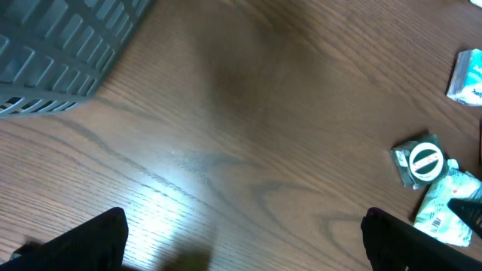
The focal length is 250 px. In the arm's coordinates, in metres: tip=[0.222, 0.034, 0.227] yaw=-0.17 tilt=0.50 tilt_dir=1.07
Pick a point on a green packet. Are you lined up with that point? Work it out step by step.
Green packet: pixel (419, 158)
Spot straight below the gripper: (210, 162)
Gap right in the picture ≈ 0.298 m
Gap up in the picture ≈ 0.008 m
Picture right, in the arm's axes = (cos(yaw), sin(yaw)) = (cos(-0.17), sin(-0.17)) = (0.986, -0.169)
Picture up, in the arm's axes = (-sin(yaw), cos(yaw)) = (0.169, 0.986)
Move = gap right * picture right + gap up * picture up = 0.298 * (0.986, -0.169) + 0.008 * (0.169, 0.986) = (0.295, -0.042) m
New position = tip + move = (0.222, 0.034) + (0.295, -0.042) = (0.517, -0.008) m
Length of the move = sqrt(0.295^2 + (-0.042)^2) = 0.298 m
Lined up (within 0.02 m)? 0.298 >= 0.02, so no
